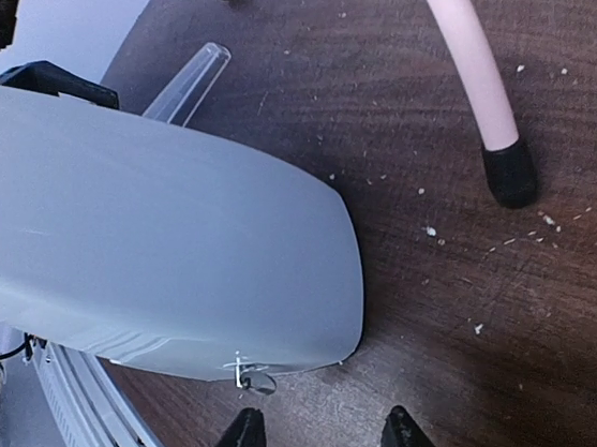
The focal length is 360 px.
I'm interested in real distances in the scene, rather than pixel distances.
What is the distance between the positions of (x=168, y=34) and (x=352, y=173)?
37.5cm

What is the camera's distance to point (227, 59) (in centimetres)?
28.8

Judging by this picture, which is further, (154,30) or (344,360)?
(154,30)

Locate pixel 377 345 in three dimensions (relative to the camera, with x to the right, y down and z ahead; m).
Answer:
(0.033, 0.051, 0.144)

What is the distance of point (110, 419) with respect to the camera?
24.4 cm

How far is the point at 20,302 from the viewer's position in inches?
3.05

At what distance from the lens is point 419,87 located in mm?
168

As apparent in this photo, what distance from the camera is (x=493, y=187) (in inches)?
4.79

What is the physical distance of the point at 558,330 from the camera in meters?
0.103

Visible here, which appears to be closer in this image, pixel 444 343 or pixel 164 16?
pixel 444 343

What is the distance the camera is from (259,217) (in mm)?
127

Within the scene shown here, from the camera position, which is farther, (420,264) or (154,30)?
(154,30)

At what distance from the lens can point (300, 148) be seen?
20.3 centimetres

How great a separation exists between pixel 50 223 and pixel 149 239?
0.097 feet

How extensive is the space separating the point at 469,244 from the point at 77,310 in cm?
13.7

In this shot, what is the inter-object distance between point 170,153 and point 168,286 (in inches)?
1.68

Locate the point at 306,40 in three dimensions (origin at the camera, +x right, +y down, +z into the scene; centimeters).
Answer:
(0.4, -12.8, 23.3)

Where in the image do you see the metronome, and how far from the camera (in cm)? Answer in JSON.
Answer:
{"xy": [172, 232], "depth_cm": 10.4}
